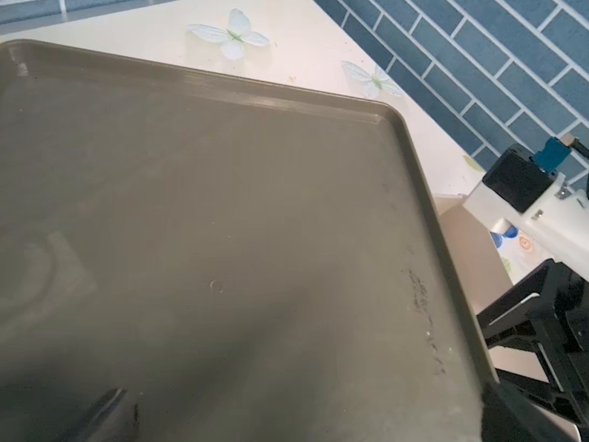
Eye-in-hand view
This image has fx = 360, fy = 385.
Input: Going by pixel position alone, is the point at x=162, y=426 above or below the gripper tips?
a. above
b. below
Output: b.
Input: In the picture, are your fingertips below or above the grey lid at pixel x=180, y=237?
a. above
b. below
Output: b.
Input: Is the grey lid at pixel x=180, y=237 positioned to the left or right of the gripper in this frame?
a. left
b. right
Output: a.
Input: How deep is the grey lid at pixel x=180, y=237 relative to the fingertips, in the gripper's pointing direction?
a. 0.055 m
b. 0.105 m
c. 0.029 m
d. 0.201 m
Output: a.
